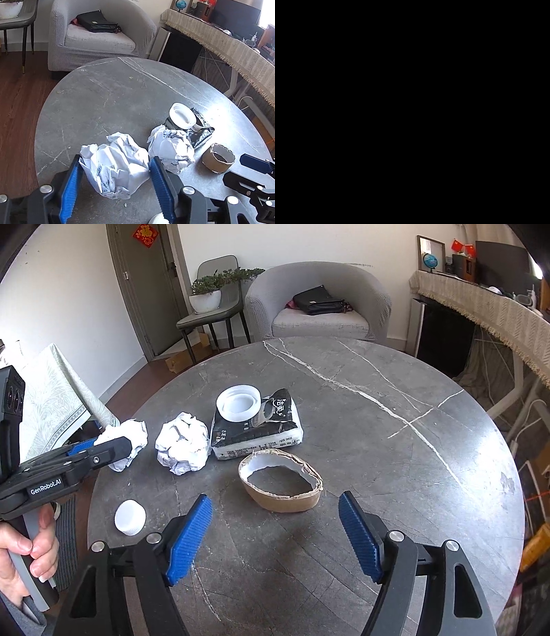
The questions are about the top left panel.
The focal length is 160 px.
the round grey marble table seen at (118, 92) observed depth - 25.0cm
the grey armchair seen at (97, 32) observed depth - 99.6cm
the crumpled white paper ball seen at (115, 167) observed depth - 10.6cm
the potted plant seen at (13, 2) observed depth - 66.3cm
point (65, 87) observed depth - 21.8cm
